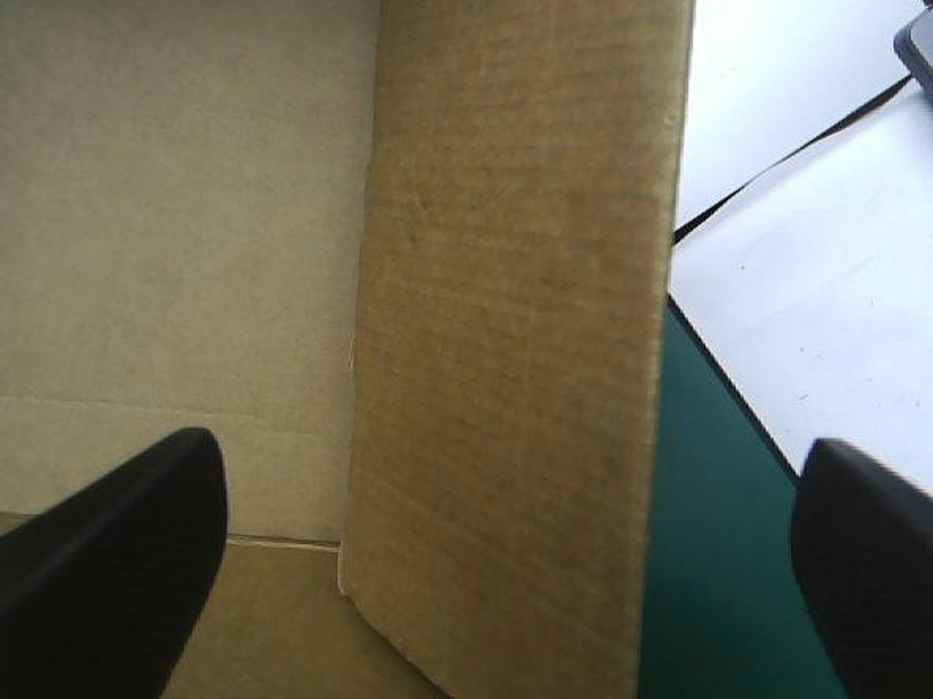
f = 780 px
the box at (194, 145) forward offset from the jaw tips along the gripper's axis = 140 millimetres
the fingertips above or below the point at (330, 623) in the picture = Above
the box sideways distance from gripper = Left 98 millimetres
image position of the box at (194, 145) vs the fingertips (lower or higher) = Higher
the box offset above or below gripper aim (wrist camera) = Up 27 millimetres
